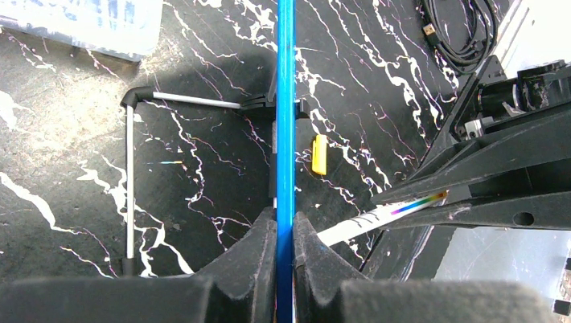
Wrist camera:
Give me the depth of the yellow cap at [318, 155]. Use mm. 370 mm
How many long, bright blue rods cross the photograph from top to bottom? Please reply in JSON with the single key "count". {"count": 1}
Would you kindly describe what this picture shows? The picture shows a dark surface with white veining, a long blue rod crossing the view, a small yellow object, a translucent container at the upper left, and a black gripper at the right near a pale, slender item.
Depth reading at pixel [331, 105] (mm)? 395 mm
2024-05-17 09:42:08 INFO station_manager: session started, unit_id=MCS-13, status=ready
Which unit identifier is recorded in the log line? The recorded unit identifier is MCS-13.
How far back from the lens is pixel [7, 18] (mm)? 229 mm
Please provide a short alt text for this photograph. Robotic grippers work above a dark marbled surface.
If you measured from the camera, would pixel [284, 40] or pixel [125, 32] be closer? pixel [284, 40]
